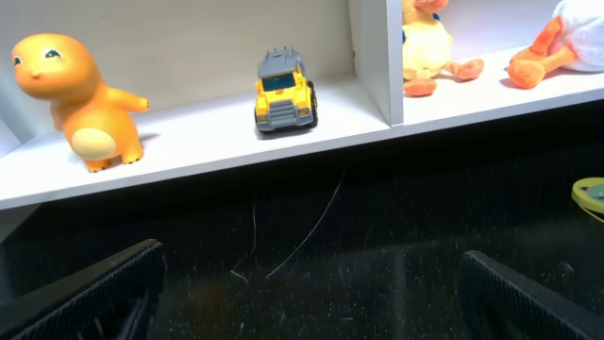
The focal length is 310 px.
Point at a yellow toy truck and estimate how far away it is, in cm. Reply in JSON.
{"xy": [286, 100], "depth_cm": 29.6}
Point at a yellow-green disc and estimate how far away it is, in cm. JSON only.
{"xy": [588, 188], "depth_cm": 28.9}
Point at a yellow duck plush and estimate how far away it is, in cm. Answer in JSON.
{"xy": [427, 38], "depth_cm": 33.3}
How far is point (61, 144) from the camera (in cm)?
44.1
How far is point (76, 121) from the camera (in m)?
0.300
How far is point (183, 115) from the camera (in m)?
0.428
